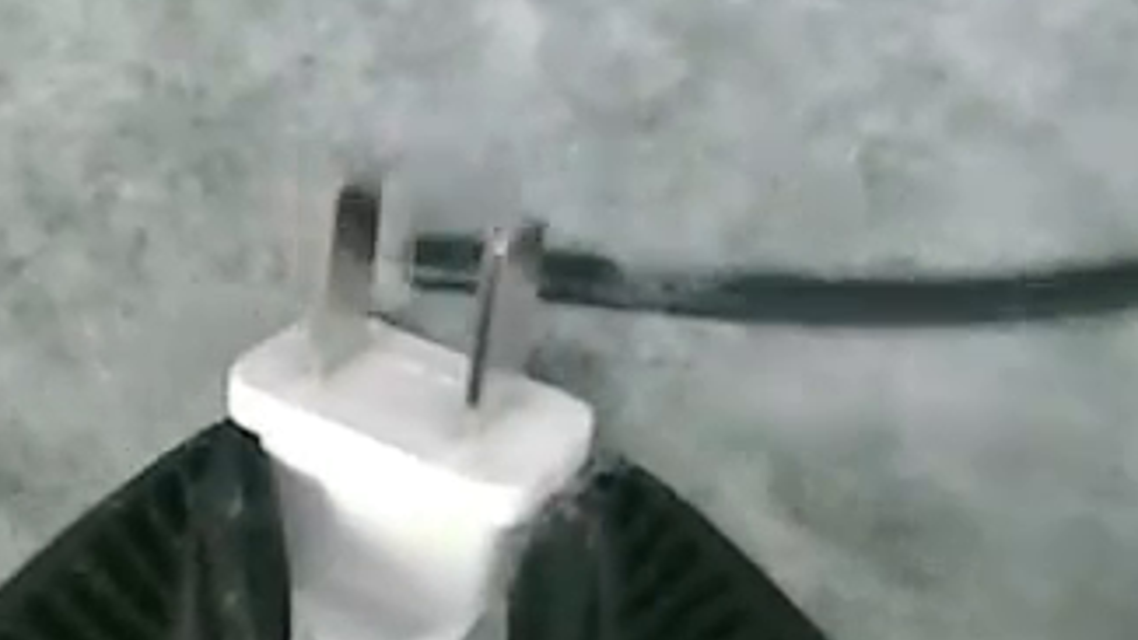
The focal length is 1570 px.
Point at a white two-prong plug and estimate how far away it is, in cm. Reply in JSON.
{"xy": [414, 452], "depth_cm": 11.0}
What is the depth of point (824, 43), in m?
0.111
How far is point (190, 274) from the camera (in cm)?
12.2
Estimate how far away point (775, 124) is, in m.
0.114
